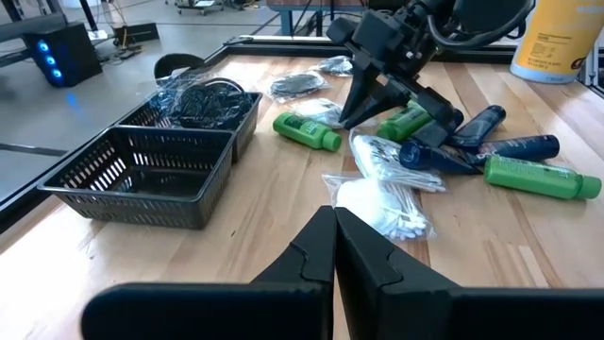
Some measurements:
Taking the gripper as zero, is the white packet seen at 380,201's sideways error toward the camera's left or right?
Right

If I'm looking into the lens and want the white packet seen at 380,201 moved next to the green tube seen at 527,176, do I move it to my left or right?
Left

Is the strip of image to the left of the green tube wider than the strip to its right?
Yes

